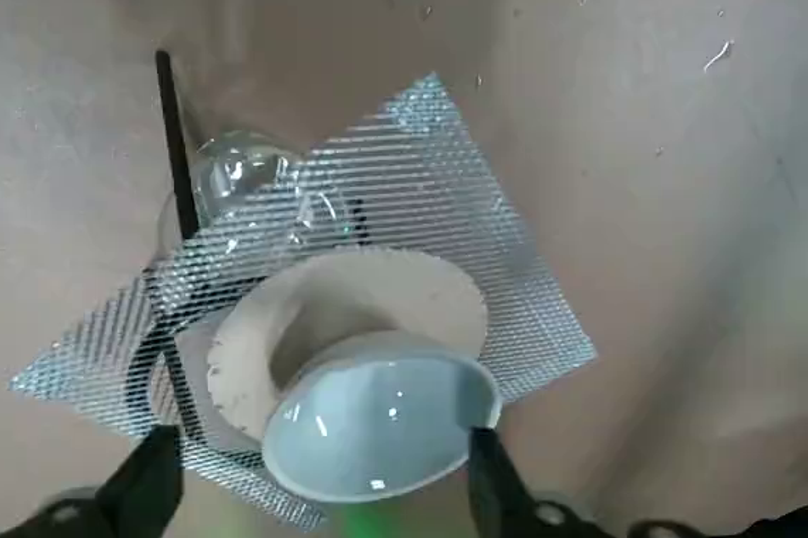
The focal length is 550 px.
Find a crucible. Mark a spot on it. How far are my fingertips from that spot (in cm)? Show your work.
Where the fingertips would meet: at (328, 441), depth ≈ 15.6 cm
Crucible: at (377, 425), depth ≈ 14.7 cm
Ahead = object depth - fingertip depth = 14.7 - 15.6 = -0.9 cm
Right of the fingertips ≈ 1.3 cm
Down from the fingertips ≈ -0.7 cm
Total distance = √(ahead² + right² + down²) = √((-0.9)² + 1.3² + (-0.7)²) = 1.7 cm
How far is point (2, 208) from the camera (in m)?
0.239
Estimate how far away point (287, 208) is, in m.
0.129
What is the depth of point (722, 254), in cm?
40.1
